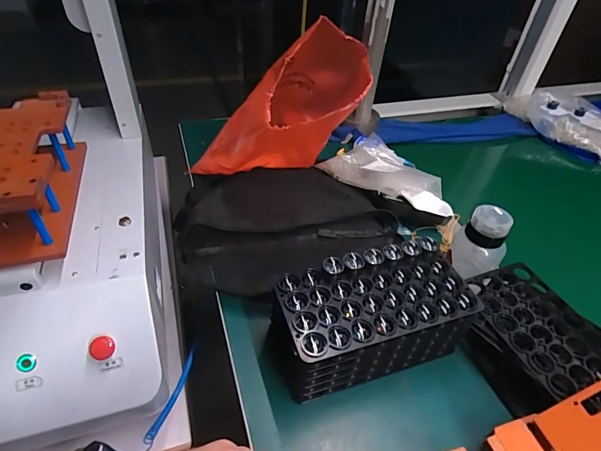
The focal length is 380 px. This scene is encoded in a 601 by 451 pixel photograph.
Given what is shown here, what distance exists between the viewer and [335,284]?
39.1 cm

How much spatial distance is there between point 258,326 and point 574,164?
77.5 cm

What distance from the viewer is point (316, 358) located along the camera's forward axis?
0.332 meters

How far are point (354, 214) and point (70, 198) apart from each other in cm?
41.2

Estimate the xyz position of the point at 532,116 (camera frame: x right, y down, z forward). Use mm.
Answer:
(529, -248, 872)

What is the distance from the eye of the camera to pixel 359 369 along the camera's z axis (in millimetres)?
379

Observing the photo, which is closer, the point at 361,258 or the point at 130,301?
the point at 361,258

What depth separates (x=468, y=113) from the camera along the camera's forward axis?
94.5 cm

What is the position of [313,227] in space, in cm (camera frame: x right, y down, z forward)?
(1.9, 0.3, 52.8)

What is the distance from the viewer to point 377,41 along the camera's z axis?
677 millimetres

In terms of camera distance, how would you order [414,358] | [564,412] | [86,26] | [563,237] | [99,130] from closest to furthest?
[564,412] → [414,358] → [86,26] → [99,130] → [563,237]

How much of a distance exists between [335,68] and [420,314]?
398mm

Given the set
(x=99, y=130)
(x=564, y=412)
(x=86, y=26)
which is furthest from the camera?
(x=99, y=130)

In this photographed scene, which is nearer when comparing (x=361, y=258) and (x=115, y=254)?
(x=361, y=258)

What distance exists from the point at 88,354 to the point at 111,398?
0.212 feet

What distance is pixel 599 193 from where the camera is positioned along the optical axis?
81.8cm

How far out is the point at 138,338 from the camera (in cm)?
50.5

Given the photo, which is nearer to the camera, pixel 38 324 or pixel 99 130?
pixel 38 324

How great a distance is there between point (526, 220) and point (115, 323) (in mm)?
946

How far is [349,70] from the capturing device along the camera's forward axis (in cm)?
57.6

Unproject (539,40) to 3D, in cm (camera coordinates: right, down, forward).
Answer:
(56.6, -43.7, 90.3)

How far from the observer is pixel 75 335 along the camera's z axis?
1.614ft

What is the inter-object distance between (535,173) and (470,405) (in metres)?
0.690
